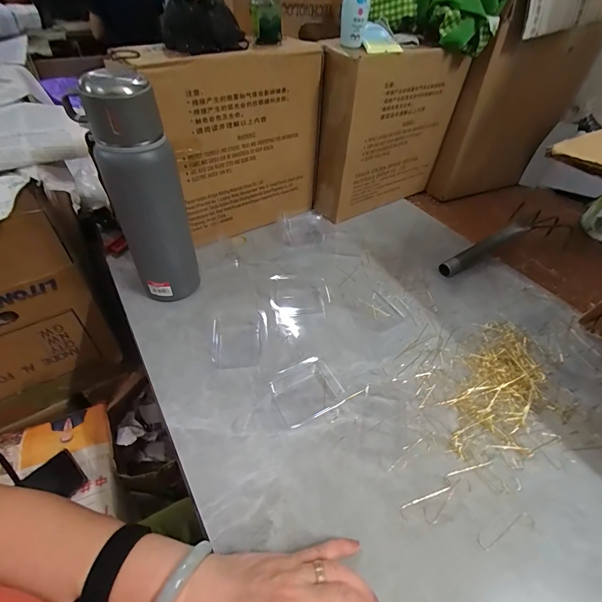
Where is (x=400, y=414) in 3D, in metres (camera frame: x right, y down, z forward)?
(0.116, 0.133, 0.391)

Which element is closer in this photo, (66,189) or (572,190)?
(66,189)

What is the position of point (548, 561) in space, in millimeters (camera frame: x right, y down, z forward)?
(223, 235, 303)

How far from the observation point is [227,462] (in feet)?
1.13

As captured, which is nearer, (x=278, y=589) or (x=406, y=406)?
(x=278, y=589)

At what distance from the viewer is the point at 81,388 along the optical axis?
2.417 ft

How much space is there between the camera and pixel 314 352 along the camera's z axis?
1.462 ft

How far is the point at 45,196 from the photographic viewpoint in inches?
18.82

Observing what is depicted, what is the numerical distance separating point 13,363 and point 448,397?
0.72m

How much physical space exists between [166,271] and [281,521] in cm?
33.7

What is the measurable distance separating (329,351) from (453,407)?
6.39 inches

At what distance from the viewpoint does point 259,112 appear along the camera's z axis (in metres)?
0.50

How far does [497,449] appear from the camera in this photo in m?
0.37

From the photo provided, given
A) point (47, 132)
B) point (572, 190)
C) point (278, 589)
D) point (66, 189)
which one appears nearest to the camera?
point (278, 589)

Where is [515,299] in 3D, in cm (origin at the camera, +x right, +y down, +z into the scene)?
(35.0, -0.3, 54.6)

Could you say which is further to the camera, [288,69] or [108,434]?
[108,434]

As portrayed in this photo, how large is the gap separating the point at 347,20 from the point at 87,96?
38.8 cm

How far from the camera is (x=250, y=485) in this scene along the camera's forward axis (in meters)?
0.33

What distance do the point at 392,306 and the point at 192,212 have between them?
353mm

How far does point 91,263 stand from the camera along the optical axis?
72.3 centimetres

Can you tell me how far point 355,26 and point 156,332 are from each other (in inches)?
20.70

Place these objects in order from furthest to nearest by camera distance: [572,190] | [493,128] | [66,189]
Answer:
[572,190] → [493,128] → [66,189]

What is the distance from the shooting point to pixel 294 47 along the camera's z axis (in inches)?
20.26
